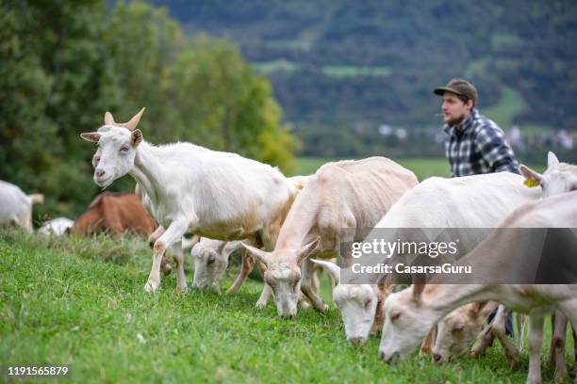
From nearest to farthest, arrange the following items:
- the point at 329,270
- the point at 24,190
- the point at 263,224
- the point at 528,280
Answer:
1. the point at 528,280
2. the point at 329,270
3. the point at 263,224
4. the point at 24,190

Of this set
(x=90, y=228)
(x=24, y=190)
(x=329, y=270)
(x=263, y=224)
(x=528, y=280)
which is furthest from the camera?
(x=24, y=190)

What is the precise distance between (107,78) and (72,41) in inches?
97.9

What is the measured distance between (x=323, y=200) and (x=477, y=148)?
9.14 feet

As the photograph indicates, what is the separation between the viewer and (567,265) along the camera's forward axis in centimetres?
719

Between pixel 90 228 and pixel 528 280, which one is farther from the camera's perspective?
pixel 90 228

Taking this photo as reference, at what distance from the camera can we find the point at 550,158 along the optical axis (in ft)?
31.3

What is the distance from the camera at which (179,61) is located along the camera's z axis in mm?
59375

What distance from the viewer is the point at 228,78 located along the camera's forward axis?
192 feet

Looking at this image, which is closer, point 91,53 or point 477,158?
point 477,158

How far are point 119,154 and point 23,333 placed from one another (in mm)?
3234

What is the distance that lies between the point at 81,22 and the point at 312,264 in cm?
2904

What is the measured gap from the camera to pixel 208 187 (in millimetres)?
10102

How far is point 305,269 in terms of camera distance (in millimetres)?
9859

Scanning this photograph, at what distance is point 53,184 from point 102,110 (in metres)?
4.91

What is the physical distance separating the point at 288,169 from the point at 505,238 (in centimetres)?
5519

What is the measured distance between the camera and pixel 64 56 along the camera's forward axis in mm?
34656

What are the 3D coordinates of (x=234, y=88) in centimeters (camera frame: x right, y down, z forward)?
(-444, -845, 5859)

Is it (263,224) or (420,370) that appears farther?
(263,224)

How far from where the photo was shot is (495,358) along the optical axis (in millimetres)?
8594

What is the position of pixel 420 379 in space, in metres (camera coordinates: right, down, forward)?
(1.25, 1.78, 6.79)

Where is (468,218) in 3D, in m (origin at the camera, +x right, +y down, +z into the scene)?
(2.07, 0.31, 8.27)

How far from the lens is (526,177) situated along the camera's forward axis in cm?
882
